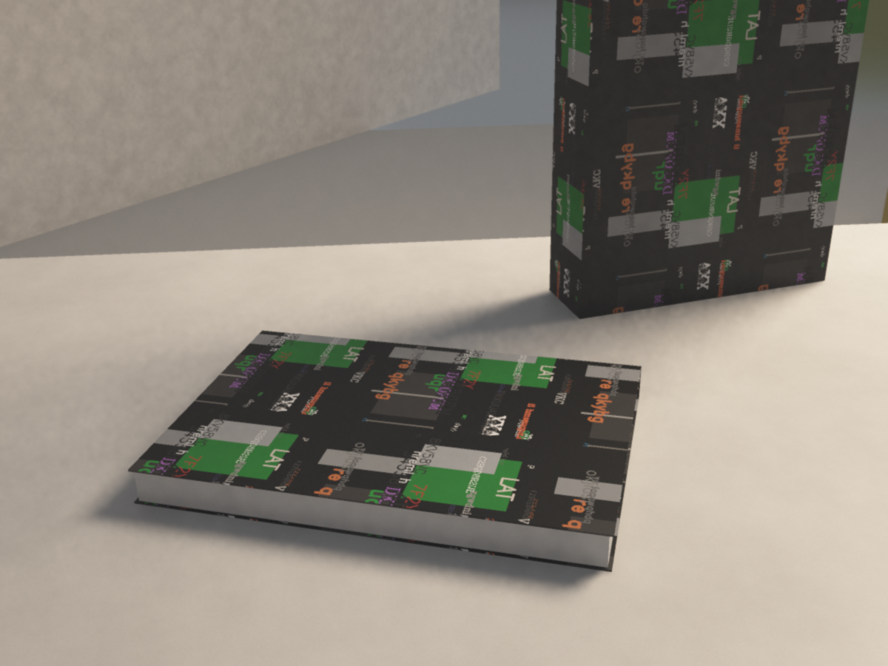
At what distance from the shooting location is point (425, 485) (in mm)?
461

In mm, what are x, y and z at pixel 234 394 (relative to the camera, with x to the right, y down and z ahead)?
(-116, 34, 544)

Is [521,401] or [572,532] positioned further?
[521,401]

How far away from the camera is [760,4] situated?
24.02 inches

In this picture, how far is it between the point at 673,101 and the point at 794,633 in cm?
34.9

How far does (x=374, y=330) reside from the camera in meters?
0.660

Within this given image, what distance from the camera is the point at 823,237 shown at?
0.700m

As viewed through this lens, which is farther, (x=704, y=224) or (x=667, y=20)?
(x=704, y=224)

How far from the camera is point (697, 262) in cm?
67.7

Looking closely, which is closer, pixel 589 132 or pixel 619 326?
pixel 589 132

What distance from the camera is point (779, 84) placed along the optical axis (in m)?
0.638

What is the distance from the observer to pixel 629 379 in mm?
549

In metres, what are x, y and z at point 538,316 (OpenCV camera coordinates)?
(0.065, -0.011, 0.674)

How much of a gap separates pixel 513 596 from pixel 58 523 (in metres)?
0.224

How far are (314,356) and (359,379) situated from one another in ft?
0.137

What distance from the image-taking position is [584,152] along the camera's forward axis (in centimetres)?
61.9

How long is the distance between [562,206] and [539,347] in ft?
0.340

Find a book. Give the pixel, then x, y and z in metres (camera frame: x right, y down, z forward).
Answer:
(408, 447), at (-0.018, 0.057, 0.491)
